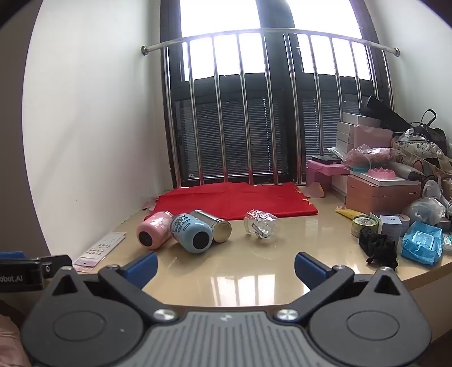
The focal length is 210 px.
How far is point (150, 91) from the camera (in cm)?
103.3
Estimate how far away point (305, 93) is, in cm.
99.8
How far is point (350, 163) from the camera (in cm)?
68.3
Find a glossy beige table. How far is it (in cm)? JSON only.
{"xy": [240, 271], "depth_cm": 43.5}
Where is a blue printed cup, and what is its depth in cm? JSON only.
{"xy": [192, 233], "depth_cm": 48.9}
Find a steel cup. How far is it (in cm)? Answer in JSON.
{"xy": [213, 223], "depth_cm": 55.1}
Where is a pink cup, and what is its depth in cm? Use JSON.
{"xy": [154, 229], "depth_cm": 52.4}
